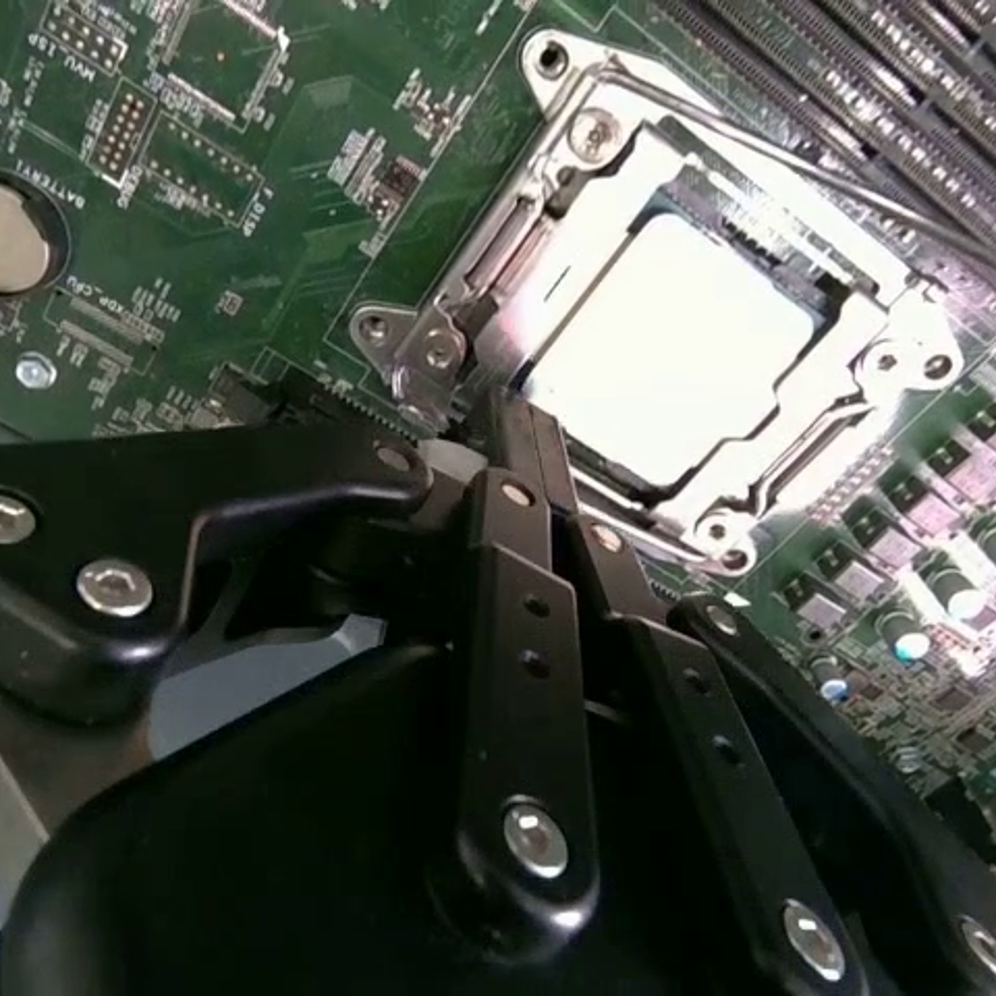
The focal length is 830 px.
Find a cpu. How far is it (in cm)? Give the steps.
Position in the image: (679, 343)
Endpoints: (600, 454), (747, 266)
Apparent span = sqrt((747 - 600)**2 + (454 - 266)**2) = 239 px
Actual span ~ 4.3 cm
Distance from the camera = focal length * actual span / apparent span = 830 * 4.3 / 239 = 14.9 cm
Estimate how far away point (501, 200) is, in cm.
14.2
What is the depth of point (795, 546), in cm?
18.1
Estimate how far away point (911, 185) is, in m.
0.140
